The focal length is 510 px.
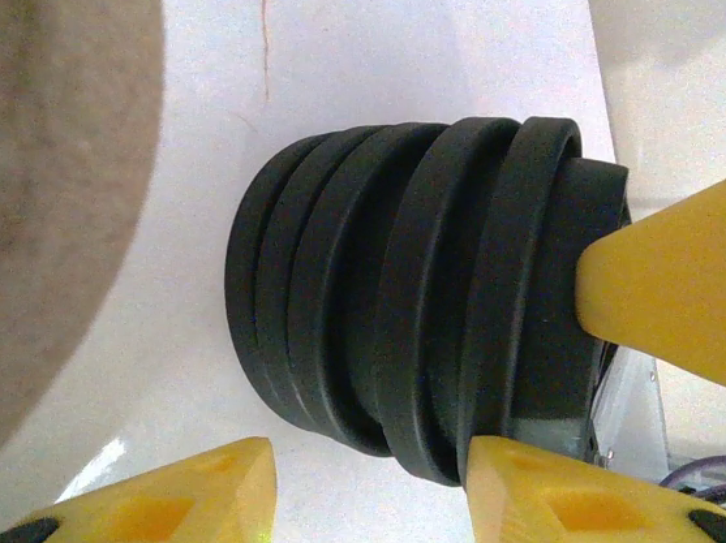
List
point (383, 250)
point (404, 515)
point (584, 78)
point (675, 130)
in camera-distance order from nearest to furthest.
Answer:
point (383, 250), point (404, 515), point (584, 78), point (675, 130)

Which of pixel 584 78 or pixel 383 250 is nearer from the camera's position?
pixel 383 250

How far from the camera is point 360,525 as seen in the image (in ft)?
0.538

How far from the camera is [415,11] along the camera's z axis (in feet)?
0.619

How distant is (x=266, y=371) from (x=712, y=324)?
0.090 metres

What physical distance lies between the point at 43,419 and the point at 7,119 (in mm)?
55

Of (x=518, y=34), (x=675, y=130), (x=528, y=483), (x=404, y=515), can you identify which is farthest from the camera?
(x=675, y=130)

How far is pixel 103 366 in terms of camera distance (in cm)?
10.2

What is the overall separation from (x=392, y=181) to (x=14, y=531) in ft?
0.285

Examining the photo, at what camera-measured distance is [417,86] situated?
0.623ft

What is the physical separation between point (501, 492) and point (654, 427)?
0.543 meters

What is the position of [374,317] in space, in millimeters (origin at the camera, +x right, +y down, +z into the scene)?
(2, 9, 101)

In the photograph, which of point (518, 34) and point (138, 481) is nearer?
point (138, 481)

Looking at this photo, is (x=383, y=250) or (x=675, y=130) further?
(x=675, y=130)

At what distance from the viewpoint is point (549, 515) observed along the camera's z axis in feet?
0.207

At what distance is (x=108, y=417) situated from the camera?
0.337 feet

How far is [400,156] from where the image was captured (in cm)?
11.4

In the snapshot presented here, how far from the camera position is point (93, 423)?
0.329ft

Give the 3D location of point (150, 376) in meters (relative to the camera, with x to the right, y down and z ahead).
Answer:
(-0.046, 0.023, 0.110)

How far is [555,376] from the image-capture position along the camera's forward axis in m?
0.088

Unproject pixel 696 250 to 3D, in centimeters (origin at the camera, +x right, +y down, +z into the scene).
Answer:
(4.6, -0.3, 7.1)

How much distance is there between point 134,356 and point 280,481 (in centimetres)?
5.6

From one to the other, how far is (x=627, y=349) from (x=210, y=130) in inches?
16.15
